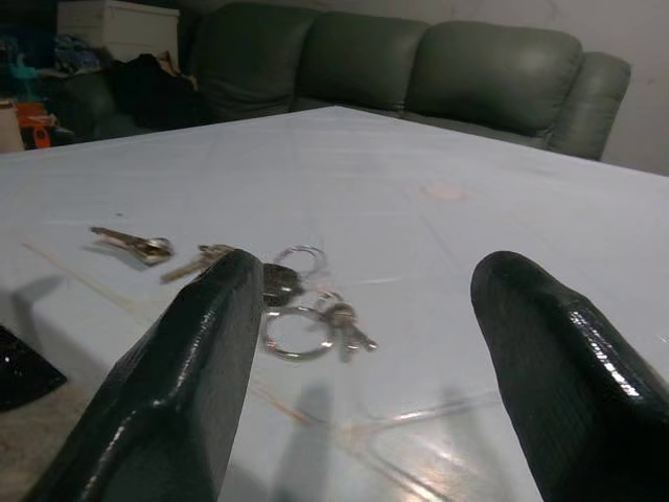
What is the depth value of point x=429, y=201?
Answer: Depth: 18.2 inches.
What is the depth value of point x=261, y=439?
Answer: Depth: 7.2 inches.
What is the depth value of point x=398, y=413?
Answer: Depth: 7.9 inches.
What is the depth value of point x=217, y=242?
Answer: Depth: 12.9 inches.
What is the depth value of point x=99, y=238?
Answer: Depth: 12.4 inches.
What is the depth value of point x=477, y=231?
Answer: Depth: 15.8 inches.
